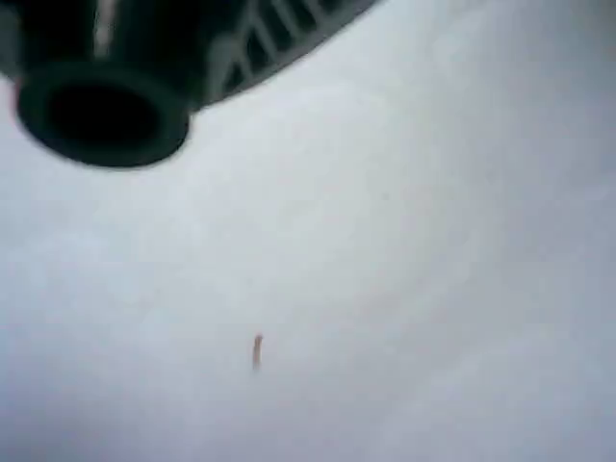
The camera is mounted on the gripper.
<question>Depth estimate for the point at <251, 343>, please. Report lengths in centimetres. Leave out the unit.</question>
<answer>23.4</answer>
